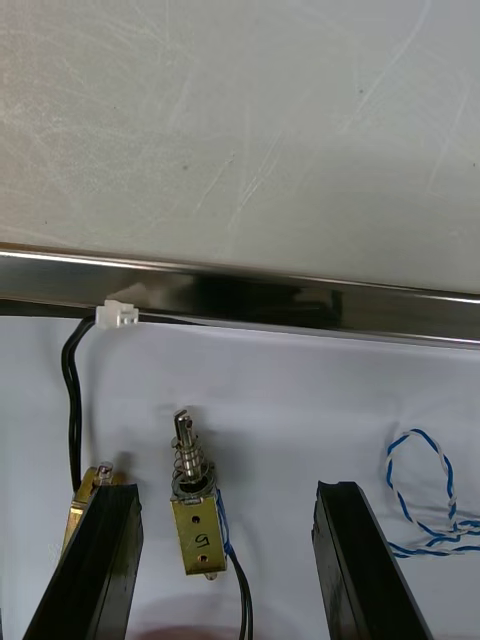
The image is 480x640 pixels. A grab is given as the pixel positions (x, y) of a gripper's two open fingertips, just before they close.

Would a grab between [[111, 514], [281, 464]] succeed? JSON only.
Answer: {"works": true}

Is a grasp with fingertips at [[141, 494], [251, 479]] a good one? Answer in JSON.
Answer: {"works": true}

